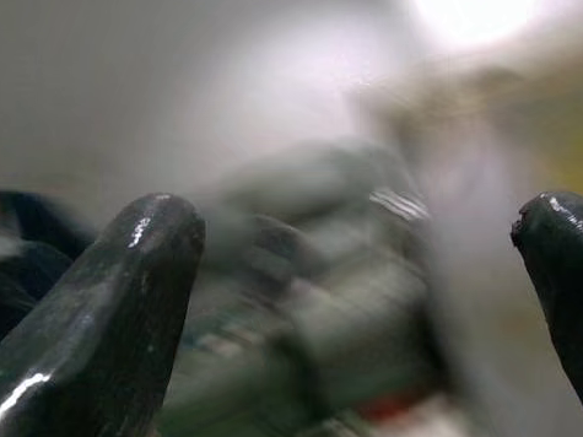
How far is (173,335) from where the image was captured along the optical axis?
0.277ft

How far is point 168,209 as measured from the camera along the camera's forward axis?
88 mm

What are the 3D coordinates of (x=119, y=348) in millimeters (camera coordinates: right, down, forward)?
(-22, 17, 67)

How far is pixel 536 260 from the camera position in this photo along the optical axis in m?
0.088

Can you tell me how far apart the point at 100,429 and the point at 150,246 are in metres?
0.026

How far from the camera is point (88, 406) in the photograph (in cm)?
6.2

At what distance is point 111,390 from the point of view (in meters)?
0.066

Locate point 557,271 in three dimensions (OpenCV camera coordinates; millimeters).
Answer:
(46, 9, 82)

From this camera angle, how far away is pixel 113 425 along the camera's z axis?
0.221 ft

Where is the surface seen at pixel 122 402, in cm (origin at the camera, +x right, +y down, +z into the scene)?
(-2.2, 2.4, 6.9)

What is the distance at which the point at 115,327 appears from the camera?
6.7 cm

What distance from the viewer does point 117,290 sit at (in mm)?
69

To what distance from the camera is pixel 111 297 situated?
67mm

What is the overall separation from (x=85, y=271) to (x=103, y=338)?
0.011 meters
